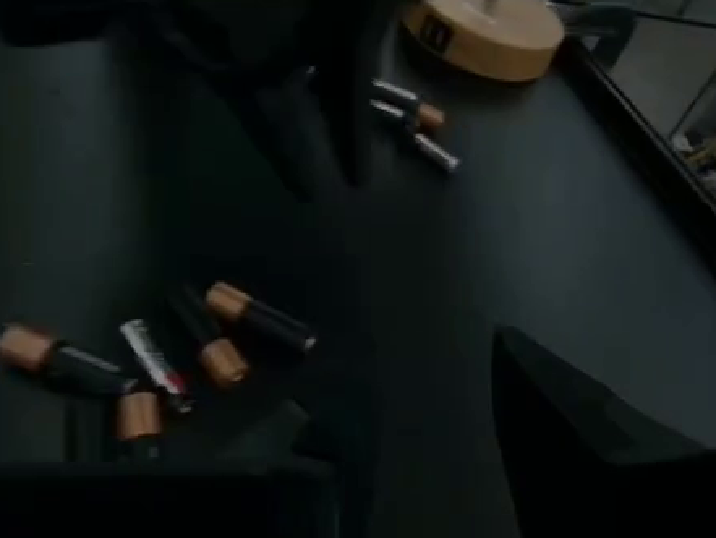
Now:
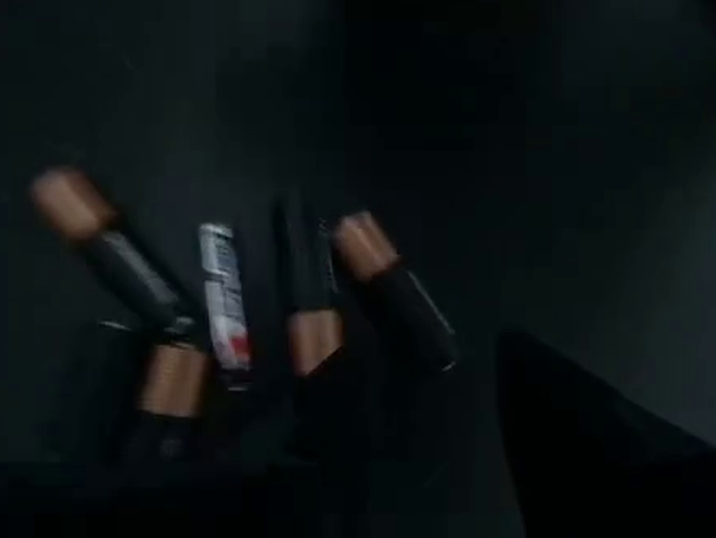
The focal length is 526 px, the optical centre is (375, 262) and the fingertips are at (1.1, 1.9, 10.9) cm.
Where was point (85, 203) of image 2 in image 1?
[38, 337]
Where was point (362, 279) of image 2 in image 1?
[235, 319]
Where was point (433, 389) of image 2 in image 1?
[310, 365]
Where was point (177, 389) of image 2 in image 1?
[143, 415]
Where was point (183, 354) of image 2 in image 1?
[138, 397]
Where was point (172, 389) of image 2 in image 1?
[140, 416]
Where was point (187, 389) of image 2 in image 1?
[148, 417]
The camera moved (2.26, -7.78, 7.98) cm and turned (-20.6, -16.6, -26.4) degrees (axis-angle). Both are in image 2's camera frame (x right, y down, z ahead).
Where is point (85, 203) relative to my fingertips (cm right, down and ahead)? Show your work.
Match in image 1: (38, 337)
Lens distortion: small
With the camera's turn undone = (38, 337) rotated by (20.6, 16.6, 26.4) degrees = (251, 38)
Shift in x = 251 - 85 = 166 px
Pixels from centre = 251 - 375 = -124 px
Depth = (focal length * move right - pixels from centre * move ahead) / shift = (526 * 2.26 - (-124) * 7.98) / 166 = (1188.76 - (-989.52)) / 166 = 2178.28 / 166 = 13.1 cm
Right of the camera = (x - centre x) * depth / focal length = (85 - 375) * 13.1 / 526 = -7.2 cm
Down from the camera = (y - centre y) * depth / focal length = (203 - 262) * 13.1 / 526 = -1.5 cm
From the fingertips = (right, down, depth) - fingertips = (-7.2, -1.5, 13.1) - (1.1, 1.9, 10.9) = (-8.3, -3.4, 2.2) cm
If I closed now, would that point be between the fingertips? no
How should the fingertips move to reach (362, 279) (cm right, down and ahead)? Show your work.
Match in image 1: (235, 319)
Lens distortion: small
With the camera's turn undone = (235, 319) rotated by (20.6, 16.6, 26.4) degrees = (418, 99)
Shift in y = 99 - 279 = -180 px
Pixels from centre = 99 - 262 = -163 px
Depth = (focal length * move down - pixels from centre * move ahead) / shift = (526 * (-7.78) - (-163) * 7.98) / (-180) = (-4092.28 - (-1300.74)) / (-180) = -2791.54 / (-180) = 15.5 cm
Right of the camera = (x - centre x) * depth / focal length = (362 - 375) * 15.5 / 526 = -0.4 cm
Down from the camera = (y - centre y) * depth / focal length = (279 - 262) * 15.5 / 526 = 0.5 cm
From the fingertips = (right, down, depth) - fingertips = (-0.4, 0.5, 15.5) - (1.1, 1.9, 10.9) = (-1.5, -1.4, 4.6) cm
If I closed now, would that point be between the fingertips? no
